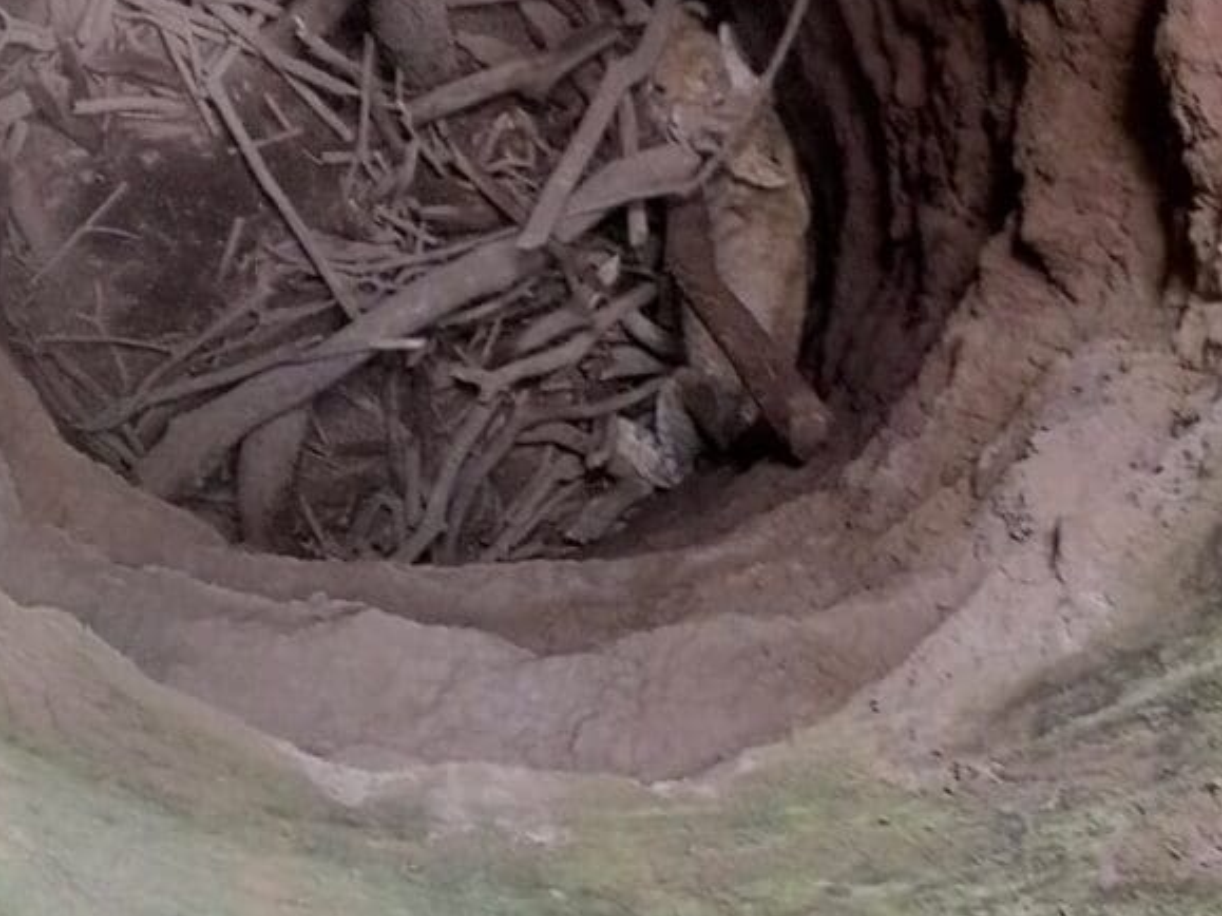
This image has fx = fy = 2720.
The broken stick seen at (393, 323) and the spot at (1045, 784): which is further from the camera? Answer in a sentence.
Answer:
Comparing how far the broken stick seen at (393, 323) and the spot at (1045, 784) are from the camera, the farther is the broken stick seen at (393, 323).
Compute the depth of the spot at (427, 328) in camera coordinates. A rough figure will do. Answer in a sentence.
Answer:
In this image, the depth of the spot at (427, 328) is roughly 10 feet.
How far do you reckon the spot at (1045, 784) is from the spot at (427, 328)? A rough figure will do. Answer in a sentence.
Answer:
From the spot at (1045, 784) to the spot at (427, 328) it is 4 feet.
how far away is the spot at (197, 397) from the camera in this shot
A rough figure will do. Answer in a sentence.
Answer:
The spot at (197, 397) is at a depth of 10 feet.
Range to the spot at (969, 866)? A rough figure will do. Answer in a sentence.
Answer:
The photo places the spot at (969, 866) at a depth of 6 feet.
